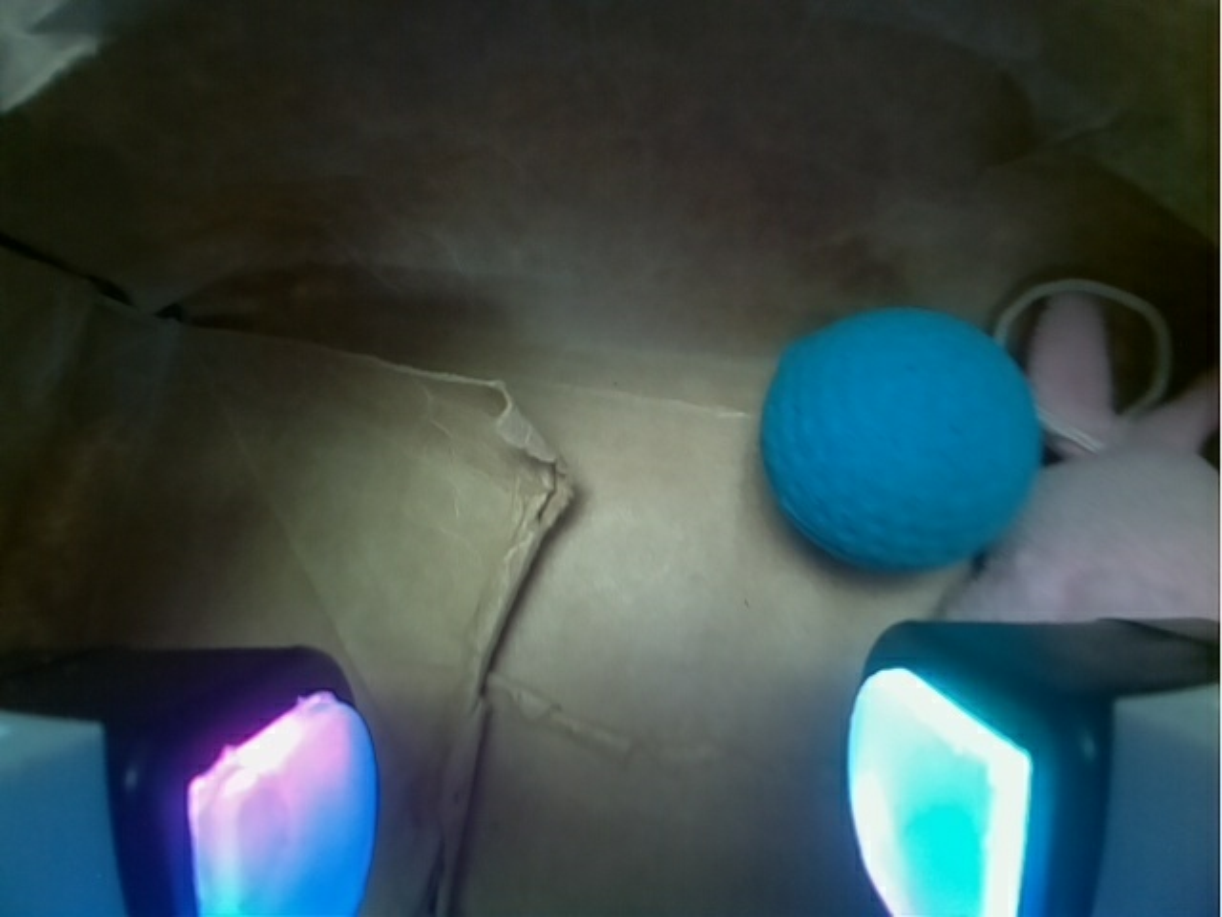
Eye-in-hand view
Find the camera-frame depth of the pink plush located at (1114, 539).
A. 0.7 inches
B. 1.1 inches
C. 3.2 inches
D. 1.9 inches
C
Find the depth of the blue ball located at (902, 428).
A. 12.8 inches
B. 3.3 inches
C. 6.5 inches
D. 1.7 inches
B
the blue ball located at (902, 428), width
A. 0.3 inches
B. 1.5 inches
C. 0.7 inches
B
